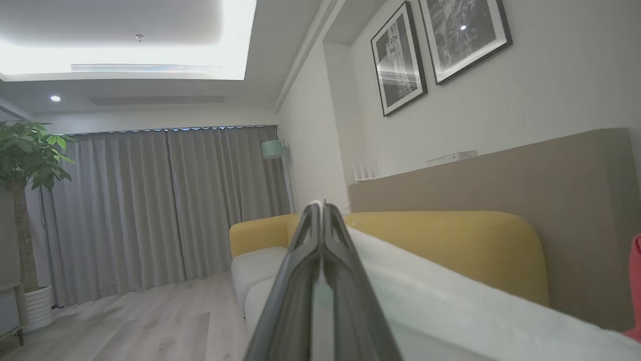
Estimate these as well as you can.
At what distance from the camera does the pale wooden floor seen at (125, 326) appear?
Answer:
195cm
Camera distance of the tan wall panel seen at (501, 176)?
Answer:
89cm
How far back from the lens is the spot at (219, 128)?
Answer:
356cm
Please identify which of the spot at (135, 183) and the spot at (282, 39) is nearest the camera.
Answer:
the spot at (282, 39)
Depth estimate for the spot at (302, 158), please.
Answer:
297cm
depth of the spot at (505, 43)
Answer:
102cm
